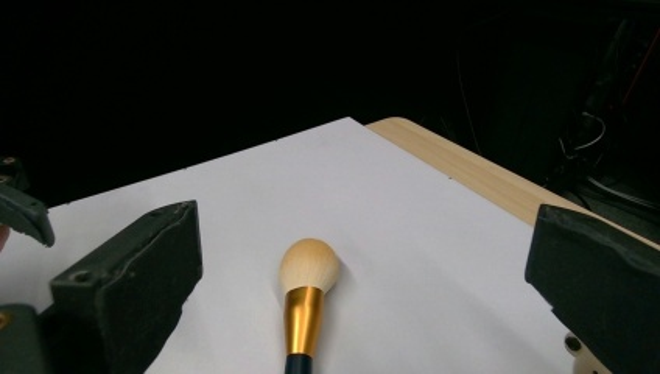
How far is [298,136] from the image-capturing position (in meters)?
0.482

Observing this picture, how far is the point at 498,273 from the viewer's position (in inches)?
10.75

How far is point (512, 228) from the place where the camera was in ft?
1.028

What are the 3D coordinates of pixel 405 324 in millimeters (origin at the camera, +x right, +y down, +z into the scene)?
(54, 99, 242)

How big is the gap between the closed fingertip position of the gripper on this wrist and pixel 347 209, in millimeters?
236

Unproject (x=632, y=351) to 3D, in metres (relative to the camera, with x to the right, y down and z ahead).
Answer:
(0.054, 0.029, 0.060)

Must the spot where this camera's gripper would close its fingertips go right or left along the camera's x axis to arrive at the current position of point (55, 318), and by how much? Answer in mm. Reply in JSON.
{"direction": "left", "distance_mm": 50}

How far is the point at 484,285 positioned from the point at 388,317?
0.082 meters

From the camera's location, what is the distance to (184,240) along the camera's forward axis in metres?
0.072

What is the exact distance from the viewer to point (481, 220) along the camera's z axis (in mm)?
324

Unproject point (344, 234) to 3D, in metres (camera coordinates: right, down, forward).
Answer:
(0.014, 0.045, 0.319)

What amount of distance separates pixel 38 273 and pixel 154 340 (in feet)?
1.085

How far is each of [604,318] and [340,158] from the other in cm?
37.2

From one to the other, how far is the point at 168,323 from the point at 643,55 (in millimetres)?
1725

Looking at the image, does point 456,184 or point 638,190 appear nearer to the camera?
point 456,184

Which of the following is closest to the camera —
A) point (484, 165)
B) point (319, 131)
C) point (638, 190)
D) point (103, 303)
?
point (103, 303)

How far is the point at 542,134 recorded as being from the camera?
115.2cm

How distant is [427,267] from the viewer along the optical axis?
11.14 inches

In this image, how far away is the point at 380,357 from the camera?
0.223 meters

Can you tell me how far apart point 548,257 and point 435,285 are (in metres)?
0.203

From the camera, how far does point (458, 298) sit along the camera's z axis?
25.6cm

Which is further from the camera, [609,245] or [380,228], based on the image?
[380,228]

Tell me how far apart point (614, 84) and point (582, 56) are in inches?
16.39

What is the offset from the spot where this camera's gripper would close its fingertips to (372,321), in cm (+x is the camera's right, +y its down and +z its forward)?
(2.2, 9.1, 13.2)

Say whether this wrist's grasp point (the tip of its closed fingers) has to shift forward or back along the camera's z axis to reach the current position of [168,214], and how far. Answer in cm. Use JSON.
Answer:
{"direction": "back", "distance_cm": 4.1}

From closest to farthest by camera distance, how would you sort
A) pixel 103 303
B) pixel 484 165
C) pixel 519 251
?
pixel 103 303 → pixel 519 251 → pixel 484 165
